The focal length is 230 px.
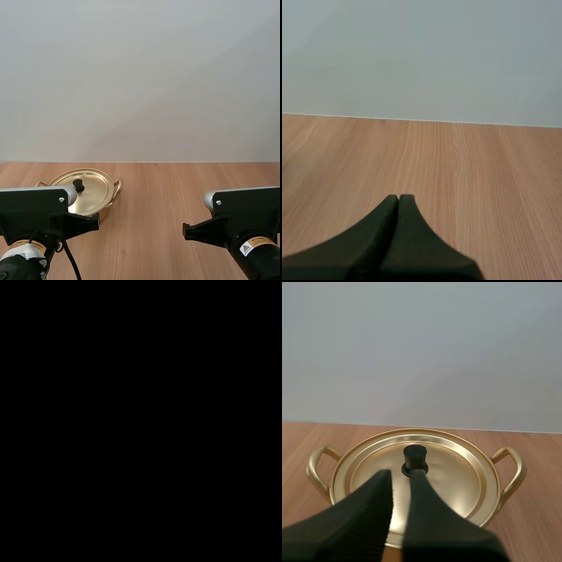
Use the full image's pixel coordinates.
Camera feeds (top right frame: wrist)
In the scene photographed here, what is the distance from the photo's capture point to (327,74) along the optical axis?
403mm

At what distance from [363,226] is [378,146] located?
296 millimetres

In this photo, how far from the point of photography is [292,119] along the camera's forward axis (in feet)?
1.44

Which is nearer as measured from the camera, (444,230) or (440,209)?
(444,230)

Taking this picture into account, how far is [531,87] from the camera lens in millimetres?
383

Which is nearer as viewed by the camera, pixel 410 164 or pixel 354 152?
pixel 410 164

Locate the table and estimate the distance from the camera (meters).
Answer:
(499,169), 0.324 meters

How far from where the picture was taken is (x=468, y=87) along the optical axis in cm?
39.3

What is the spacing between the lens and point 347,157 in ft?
1.14

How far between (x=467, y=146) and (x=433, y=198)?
0.406 feet

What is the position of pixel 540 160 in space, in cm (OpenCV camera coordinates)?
(18.2, 3.1, 34.2)

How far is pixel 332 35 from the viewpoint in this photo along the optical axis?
364 millimetres

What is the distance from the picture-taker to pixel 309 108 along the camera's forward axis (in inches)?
17.55

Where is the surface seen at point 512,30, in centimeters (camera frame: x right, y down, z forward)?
(13.6, -16.5, 33.7)

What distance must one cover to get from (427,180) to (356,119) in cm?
21.3

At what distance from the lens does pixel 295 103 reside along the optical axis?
44.3 centimetres

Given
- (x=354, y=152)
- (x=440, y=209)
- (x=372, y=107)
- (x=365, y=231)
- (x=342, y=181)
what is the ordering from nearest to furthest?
(x=365, y=231) → (x=440, y=209) → (x=342, y=181) → (x=354, y=152) → (x=372, y=107)

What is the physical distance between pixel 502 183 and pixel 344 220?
0.20 meters
